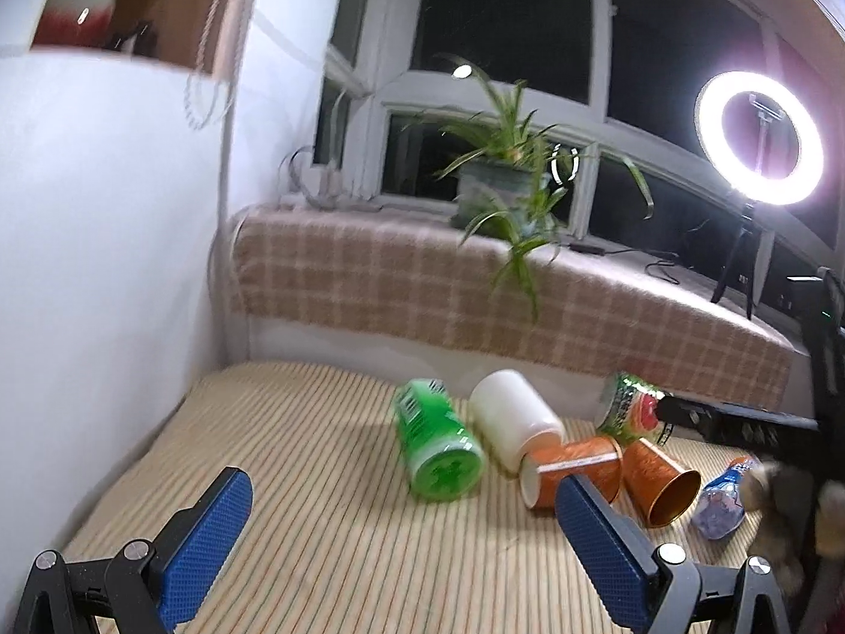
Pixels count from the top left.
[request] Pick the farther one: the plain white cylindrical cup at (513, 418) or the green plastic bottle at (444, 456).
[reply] The plain white cylindrical cup.
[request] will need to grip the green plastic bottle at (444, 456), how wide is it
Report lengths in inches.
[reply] Probably around 2.4 inches.
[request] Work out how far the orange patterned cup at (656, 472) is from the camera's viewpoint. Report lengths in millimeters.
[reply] Its depth is about 287 millimeters.
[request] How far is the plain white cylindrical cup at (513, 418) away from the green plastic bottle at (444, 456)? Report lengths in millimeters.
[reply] About 89 millimeters, straight-line.
